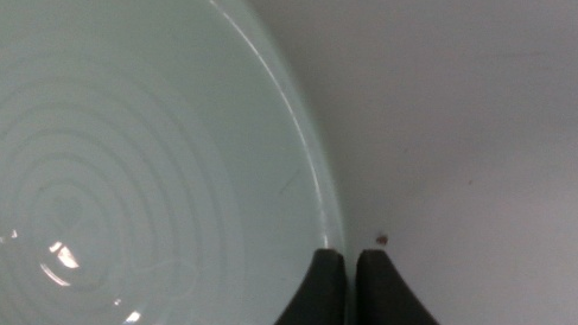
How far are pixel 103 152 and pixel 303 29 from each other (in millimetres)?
78

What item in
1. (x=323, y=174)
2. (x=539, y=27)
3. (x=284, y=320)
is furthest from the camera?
(x=323, y=174)

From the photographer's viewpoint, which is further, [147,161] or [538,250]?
[147,161]

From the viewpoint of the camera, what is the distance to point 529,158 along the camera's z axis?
129mm

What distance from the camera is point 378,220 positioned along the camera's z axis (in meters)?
0.14

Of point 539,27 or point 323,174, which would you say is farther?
point 323,174

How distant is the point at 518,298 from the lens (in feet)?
0.44

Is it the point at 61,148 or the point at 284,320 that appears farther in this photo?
the point at 61,148

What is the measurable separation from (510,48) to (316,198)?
0.07m

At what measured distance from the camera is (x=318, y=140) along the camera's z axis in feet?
0.52

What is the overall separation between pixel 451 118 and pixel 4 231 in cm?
15.3

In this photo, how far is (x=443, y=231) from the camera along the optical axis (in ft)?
0.45

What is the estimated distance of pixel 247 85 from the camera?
0.522 feet

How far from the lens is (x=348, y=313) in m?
0.12

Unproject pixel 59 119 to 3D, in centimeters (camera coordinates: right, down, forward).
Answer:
(-7.3, -1.4, 17.6)

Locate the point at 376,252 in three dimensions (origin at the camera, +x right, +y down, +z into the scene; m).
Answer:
(0.019, 0.019, 0.116)

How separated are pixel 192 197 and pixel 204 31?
0.05m

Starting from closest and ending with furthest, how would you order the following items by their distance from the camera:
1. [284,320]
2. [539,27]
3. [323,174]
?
[284,320] < [539,27] < [323,174]

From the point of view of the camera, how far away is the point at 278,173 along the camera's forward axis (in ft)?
0.53

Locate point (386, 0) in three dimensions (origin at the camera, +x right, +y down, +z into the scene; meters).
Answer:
(0.024, -0.041, 0.133)

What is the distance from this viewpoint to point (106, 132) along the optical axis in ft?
0.56

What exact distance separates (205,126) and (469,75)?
0.08 meters

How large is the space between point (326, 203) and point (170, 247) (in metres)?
0.05
